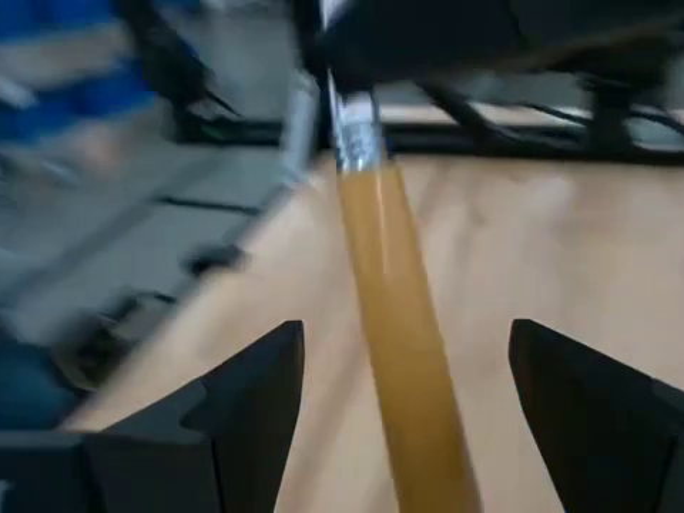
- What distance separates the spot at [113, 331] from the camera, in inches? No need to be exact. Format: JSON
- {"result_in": 14}
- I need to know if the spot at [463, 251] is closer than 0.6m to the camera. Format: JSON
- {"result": true}
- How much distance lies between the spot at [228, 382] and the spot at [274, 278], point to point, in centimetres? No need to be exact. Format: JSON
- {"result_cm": 36}
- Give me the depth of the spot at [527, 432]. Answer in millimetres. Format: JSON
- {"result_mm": 265}
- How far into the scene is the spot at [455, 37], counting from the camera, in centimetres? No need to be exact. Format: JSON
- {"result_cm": 9}
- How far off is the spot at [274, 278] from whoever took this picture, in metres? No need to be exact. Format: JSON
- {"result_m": 0.43}
